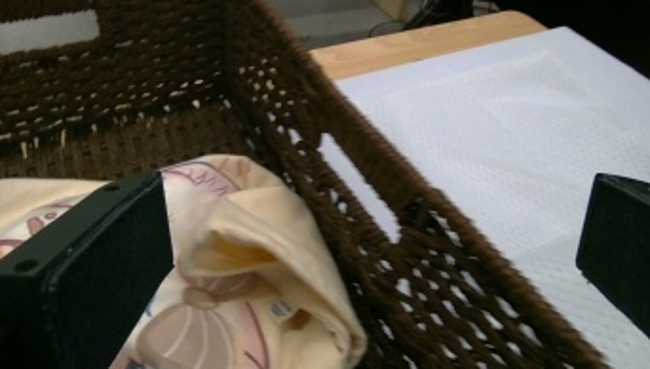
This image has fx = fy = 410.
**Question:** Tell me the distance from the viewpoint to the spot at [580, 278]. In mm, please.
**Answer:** 292 millimetres.

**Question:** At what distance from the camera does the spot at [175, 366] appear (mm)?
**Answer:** 171 millimetres.

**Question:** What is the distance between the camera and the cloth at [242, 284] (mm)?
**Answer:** 206 millimetres.

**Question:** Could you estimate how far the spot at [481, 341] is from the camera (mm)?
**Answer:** 173 millimetres.

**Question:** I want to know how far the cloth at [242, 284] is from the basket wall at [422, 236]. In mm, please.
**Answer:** 91 millimetres.

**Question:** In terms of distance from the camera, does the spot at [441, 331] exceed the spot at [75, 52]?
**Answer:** Nope.

